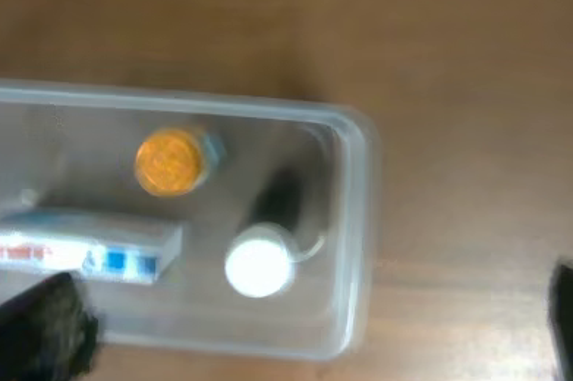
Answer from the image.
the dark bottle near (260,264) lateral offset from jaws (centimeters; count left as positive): 2.0
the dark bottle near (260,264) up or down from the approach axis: down
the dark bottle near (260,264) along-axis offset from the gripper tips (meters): 0.109
